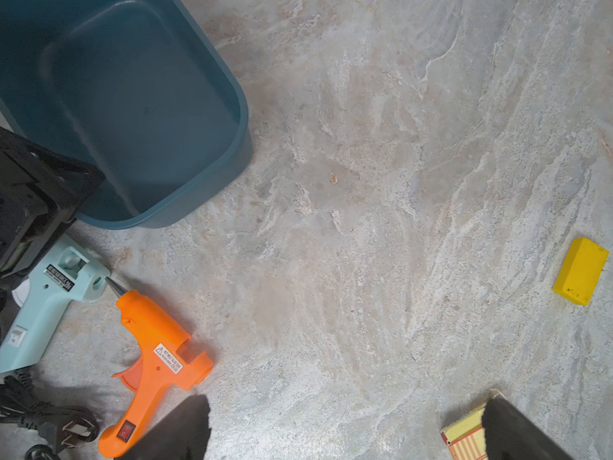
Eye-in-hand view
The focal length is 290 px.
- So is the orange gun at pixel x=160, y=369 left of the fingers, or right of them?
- left
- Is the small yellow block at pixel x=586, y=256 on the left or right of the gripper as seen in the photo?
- right
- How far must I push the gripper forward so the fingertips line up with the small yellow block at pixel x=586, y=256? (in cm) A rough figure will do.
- 21 cm
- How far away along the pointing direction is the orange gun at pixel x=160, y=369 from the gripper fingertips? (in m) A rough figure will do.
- 0.13 m
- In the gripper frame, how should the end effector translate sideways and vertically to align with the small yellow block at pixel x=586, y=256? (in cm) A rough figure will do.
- 25 cm right / 6 cm down
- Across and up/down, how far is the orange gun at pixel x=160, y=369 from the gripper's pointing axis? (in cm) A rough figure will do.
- 17 cm left / 13 cm down
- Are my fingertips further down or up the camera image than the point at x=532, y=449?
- up
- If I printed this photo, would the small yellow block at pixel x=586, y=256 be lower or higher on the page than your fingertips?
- higher
